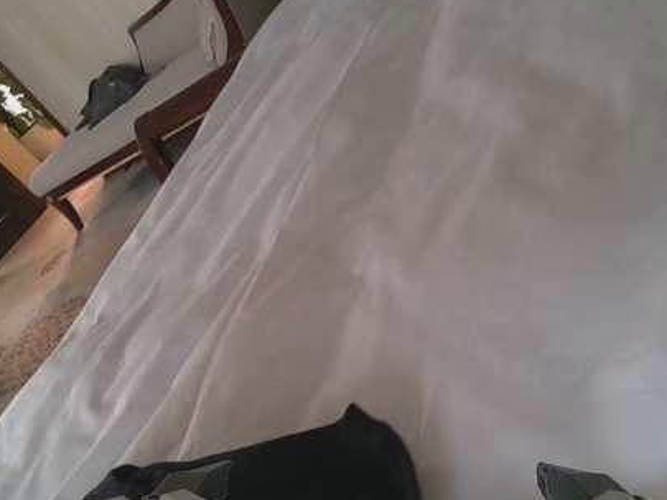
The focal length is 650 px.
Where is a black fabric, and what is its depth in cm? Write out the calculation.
Location: (119, 83)
Endpoints: (81, 112), (137, 68)
Size in pixels = sqrt((137 - 81)**2 + (112 - 68)**2) = 71 px
Real size ~ 39.7 cm
Distance from the camera = focal length * real size / size in pixels = 650 * 39.7 / 71 = 363.5 cm
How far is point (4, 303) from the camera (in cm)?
356.3
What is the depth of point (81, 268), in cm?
314.4
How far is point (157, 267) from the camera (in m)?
0.697
